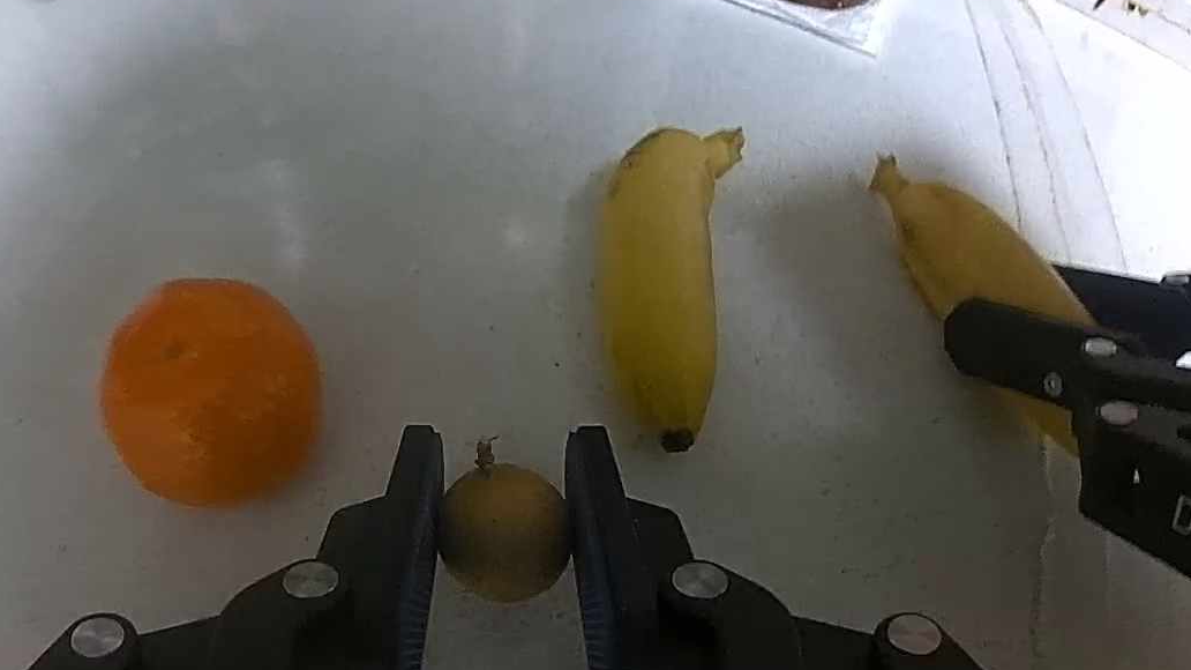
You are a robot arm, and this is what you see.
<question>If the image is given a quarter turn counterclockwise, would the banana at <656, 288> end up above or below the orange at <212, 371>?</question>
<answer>Above</answer>
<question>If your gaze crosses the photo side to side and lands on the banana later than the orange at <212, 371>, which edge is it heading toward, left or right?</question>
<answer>Right</answer>
